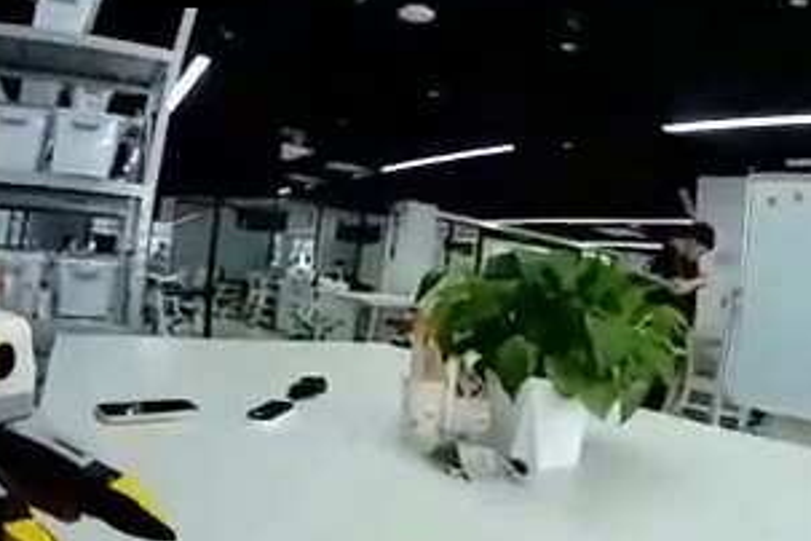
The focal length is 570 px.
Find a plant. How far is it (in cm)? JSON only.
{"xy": [574, 320], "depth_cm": 69.3}
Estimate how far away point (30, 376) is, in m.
0.258
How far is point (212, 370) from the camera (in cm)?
117.0
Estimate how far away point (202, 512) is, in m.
0.481
